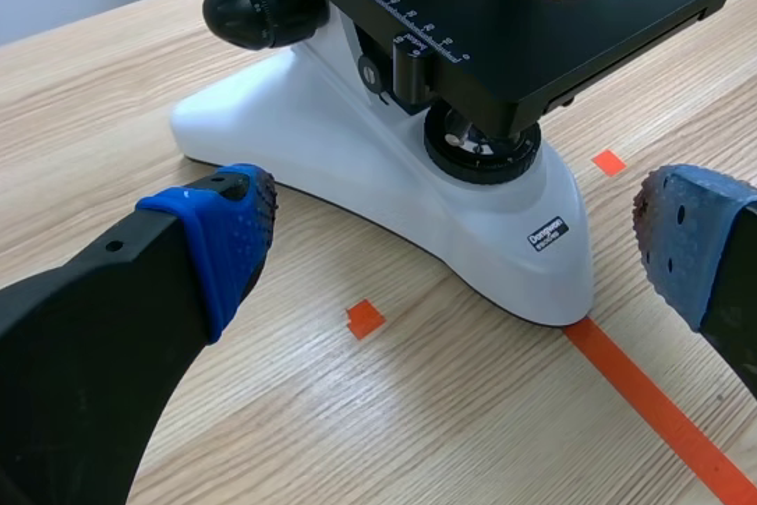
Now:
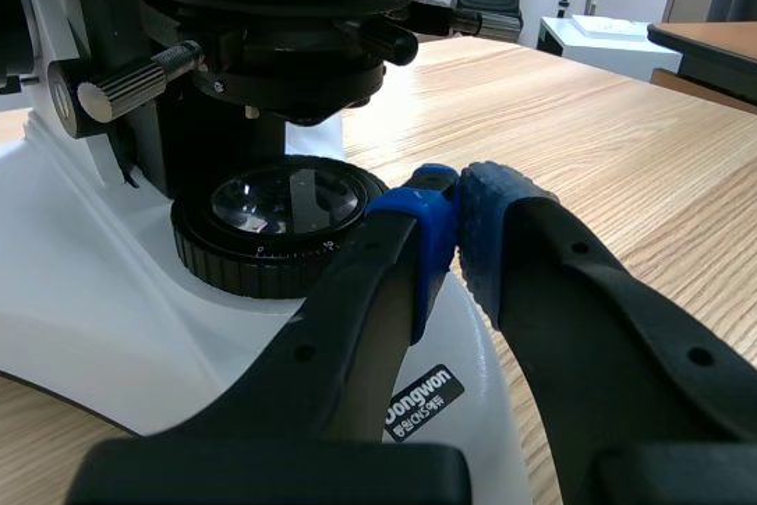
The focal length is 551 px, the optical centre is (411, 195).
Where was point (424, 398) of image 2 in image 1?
[549, 232]
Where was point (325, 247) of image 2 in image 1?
[508, 161]
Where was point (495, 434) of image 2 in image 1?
[581, 250]
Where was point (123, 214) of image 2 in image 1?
[387, 124]
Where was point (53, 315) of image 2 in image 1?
[361, 178]
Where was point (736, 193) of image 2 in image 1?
out of view
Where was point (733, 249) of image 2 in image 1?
out of view
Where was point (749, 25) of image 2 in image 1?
out of view
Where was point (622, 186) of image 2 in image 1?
[694, 61]
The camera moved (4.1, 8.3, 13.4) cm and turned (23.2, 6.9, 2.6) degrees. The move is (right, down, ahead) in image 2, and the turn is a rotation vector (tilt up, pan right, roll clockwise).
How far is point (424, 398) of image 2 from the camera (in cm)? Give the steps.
Same point in image 1: (549, 232)
Lens distortion: small
Without the rotation = (549, 232) rotated by (-23.2, -6.9, -2.6) degrees = (498, 467)
Shift in x = 498 - 424 = 74 px
Pixels from centre = 498 - 411 = 87 px
Depth = (focal length * move right - pixels from centre * move ahead) / shift = (551 * 4.1 - 87 * 13.4) / 74 = (2259.1 - 1165.8) / 74 = 1093.3 / 74 = 14.8 cm
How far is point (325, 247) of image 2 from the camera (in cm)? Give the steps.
Same point in image 1: (508, 161)
Lens distortion: small
Without the rotation = (508, 161) rotated by (-23.2, -6.9, -2.6) degrees = (447, 388)
Shift in y = 388 - 247 = 141 px
Pixels from centre = 388 - 195 = 193 px
Depth = (focal length * move down - pixels from centre * move ahead) / shift = (551 * 8.3 - 193 * 13.4) / 141 = (4573.3 - 2586.2) / 141 = 1987.1 / 141 = 14.1 cm
